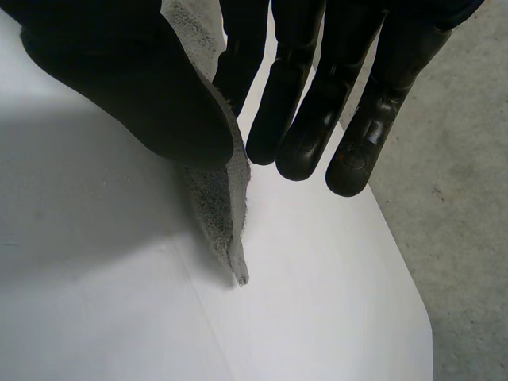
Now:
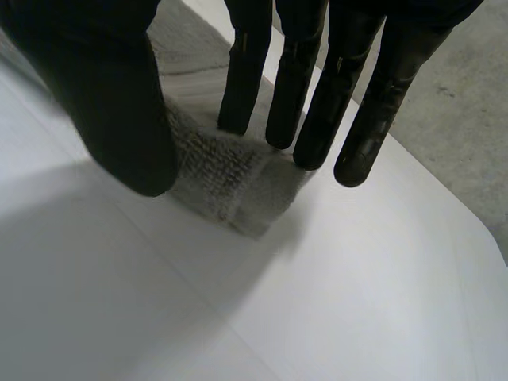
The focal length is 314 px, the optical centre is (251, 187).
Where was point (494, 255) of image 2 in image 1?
[427, 347]
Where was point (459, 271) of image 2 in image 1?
[394, 358]
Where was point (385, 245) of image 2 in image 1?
[346, 323]
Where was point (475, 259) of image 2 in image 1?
[410, 348]
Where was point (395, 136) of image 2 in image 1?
[384, 213]
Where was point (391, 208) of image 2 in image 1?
[361, 288]
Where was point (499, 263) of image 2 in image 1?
[428, 356]
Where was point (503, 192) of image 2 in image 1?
[453, 295]
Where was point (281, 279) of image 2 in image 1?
[269, 340]
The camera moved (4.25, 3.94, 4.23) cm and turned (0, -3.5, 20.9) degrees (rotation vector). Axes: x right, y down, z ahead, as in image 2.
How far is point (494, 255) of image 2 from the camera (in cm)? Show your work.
Same point in image 1: (427, 347)
Lens distortion: small
With the camera's turn undone = (427, 347) rotated by (0, 3.5, -20.9) degrees = (501, 274)
Shift in y = 274 - 255 = 19 px
Pixels from centre = 274 - 187 = 87 px
Depth = (focal length × move down - pixels from centre × move ahead) / shift = (314 × 3.94 - 87 × 4.23) / 19 = (1237.16 - 368.01) / 19 = 869.15 / 19 = 45.7 cm
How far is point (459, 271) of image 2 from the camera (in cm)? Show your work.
Same point in image 1: (394, 358)
Lens distortion: small
With the camera's turn undone = (394, 358) rotated by (0, 3.5, -20.9) degrees = (472, 296)
Shift in y = 296 - 271 = 25 px
Pixels from centre = 296 - 187 = 109 px
Depth = (focal length × move down - pixels from centre × move ahead) / shift = (314 × 3.94 - 109 × 4.23) / 25 = (1237.16 - 461.07) / 25 = 776.09 / 25 = 31.0 cm
